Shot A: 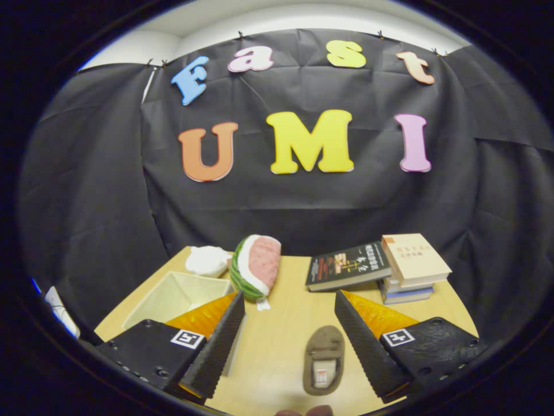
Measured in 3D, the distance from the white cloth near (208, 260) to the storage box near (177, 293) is 0.189 meters.
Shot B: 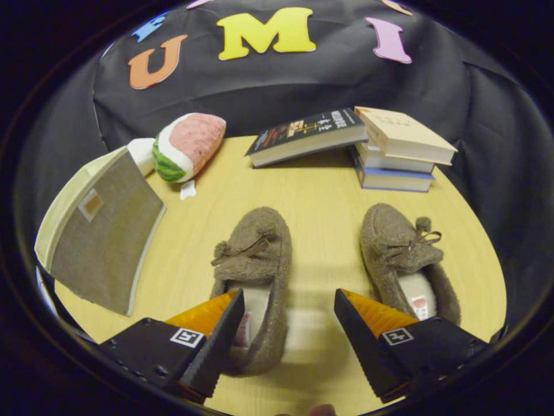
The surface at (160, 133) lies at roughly 0.345 meters from the camera.
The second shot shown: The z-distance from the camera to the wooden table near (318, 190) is 0.336 meters.
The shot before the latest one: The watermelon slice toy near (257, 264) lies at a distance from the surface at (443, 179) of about 0.923 meters.
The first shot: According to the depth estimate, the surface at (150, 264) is 0.918 meters from the camera.
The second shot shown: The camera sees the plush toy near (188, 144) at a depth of 0.360 meters.
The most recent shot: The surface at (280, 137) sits 0.402 meters from the camera.
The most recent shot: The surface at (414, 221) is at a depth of 0.247 meters.
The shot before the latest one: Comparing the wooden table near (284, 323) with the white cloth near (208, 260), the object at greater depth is the white cloth.
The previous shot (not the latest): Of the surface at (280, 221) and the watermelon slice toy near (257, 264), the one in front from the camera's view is the watermelon slice toy near (257, 264).
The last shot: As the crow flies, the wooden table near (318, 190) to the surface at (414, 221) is 0.186 meters.
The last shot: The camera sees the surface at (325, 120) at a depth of 0.374 meters.
